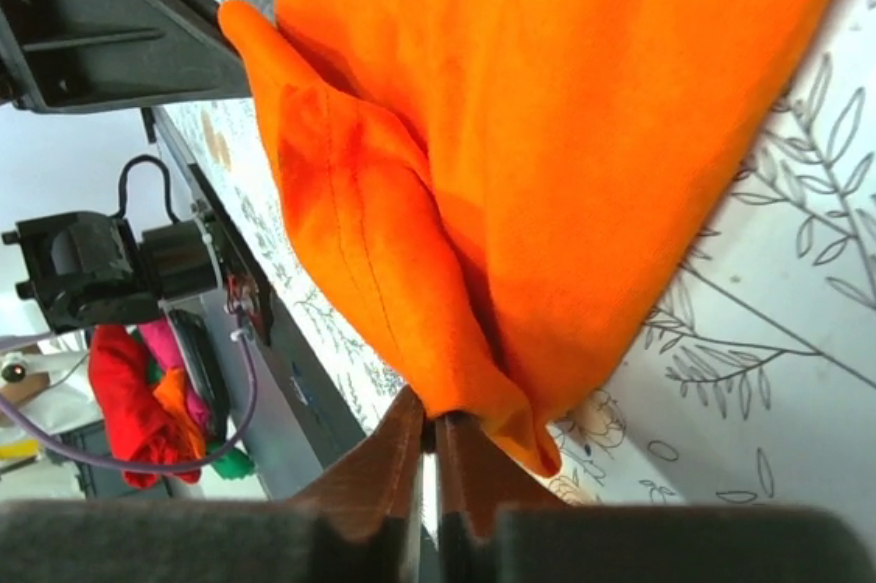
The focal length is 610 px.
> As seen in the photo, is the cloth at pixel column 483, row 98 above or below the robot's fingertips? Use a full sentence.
The cloth at pixel column 483, row 98 appears above the robot's fingertips in the photo.
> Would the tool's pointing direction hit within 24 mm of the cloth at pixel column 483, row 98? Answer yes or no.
no
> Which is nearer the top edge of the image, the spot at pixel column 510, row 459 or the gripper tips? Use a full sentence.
The gripper tips are nearer the top of the image than the spot at pixel column 510, row 459.
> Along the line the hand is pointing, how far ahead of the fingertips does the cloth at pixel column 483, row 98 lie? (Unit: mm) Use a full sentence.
Along the tool axis, the cloth at pixel column 483, row 98 sits beyond the tool tip by 39 mm.
